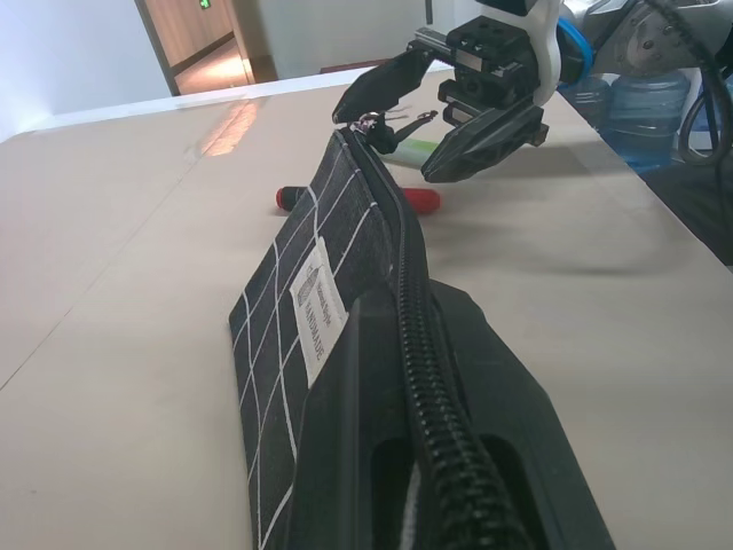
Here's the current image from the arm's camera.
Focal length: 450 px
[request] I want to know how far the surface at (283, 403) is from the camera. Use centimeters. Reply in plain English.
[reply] Looking through the camera, the surface at (283, 403) is about 15.7 centimeters away.
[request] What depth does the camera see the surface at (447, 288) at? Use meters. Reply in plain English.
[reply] In camera coordinates, the surface at (447, 288) has a depth of 0.084 meters.
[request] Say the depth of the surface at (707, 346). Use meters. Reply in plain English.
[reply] In camera coordinates, the surface at (707, 346) has a depth of 0.190 meters.
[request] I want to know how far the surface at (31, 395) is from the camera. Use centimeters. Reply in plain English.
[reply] The range from the camera to the surface at (31, 395) is 25.0 centimeters.
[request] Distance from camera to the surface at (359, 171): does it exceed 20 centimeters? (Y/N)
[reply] N
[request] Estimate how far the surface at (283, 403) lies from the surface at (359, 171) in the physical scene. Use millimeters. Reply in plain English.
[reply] Measured point to point, the surface at (359, 171) and the surface at (283, 403) are 85 millimeters apart.
